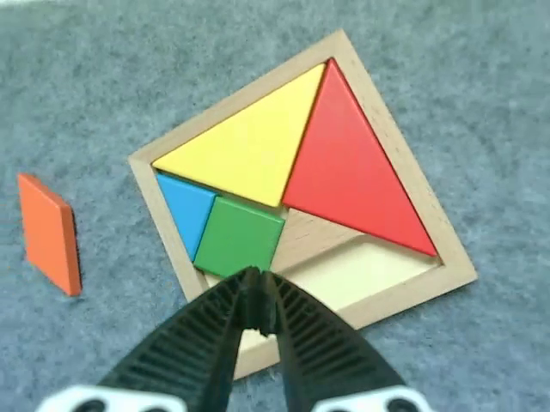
Prompt: What's the distance from my viewpoint to the large red triangle seen at 352,172? Round it. Answer in a sentence.
Response: The depth is 16 cm.

Prompt: I'd like the distance from the camera to the green square seen at 239,238. Round it. Tell me briefly.
Response: Somewhere near 18 cm.

Prompt: Say the depth of the blue triangle seen at 182,210. Round it. Tell me briefly.
Response: 18 cm from the camera.

Prompt: From the camera, how far is the spot at 206,312? Round it. Tell me briefly.
Response: 10 cm, roughly.

Prompt: How far back from the lens is the large yellow triangle seen at 245,146? Round it. Tell me briefly.
Response: 18 cm or so.

